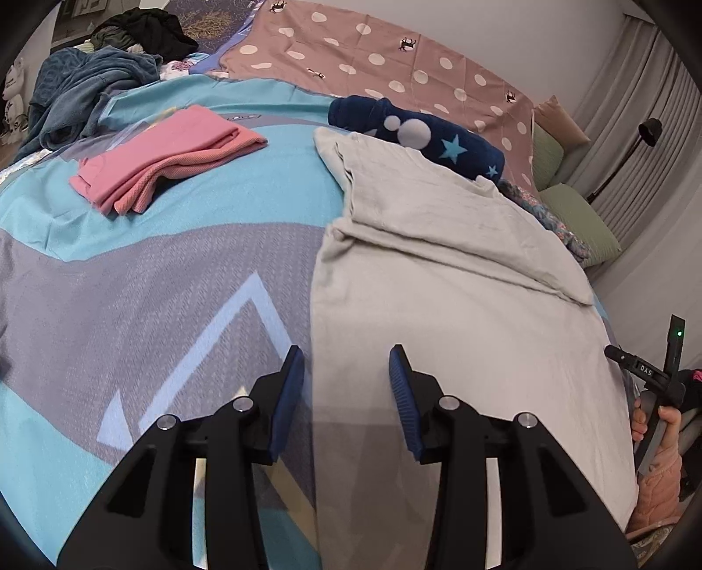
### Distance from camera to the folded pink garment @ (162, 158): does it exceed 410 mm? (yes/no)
no

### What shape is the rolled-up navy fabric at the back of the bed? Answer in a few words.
a long cylinder

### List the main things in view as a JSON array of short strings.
["bed", "off-white cloth", "folded pink fabric", "navy rolled fabric", "pink polka-dot fabric", "pile of dark clothes", "green pillows", "curtain", "black lamp", "hand holding a black device", "black gripper jaws"]

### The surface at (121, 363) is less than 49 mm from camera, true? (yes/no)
no

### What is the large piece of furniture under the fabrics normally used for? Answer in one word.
sleeping

